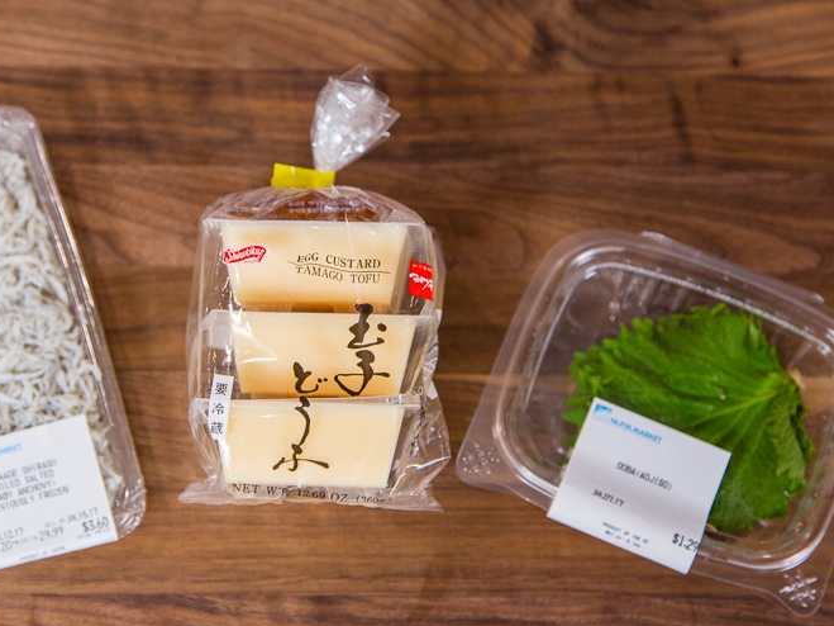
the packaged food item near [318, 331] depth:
33 cm
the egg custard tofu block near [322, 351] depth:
33 cm
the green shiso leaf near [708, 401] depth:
37 cm
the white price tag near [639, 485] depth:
36 cm
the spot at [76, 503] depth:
36 cm
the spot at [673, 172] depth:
38 cm
